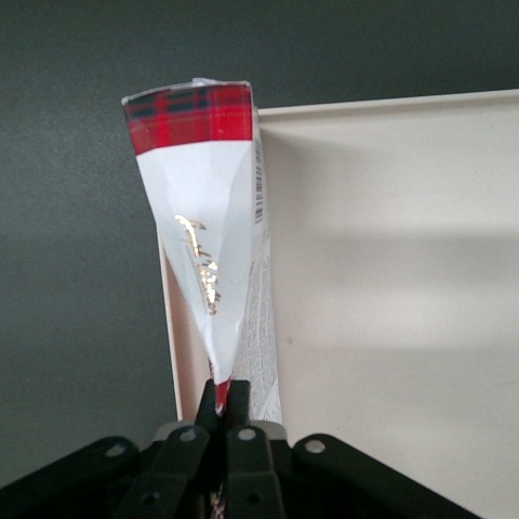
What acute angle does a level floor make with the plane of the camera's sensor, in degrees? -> 9°
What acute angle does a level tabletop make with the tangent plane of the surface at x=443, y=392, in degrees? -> 0°
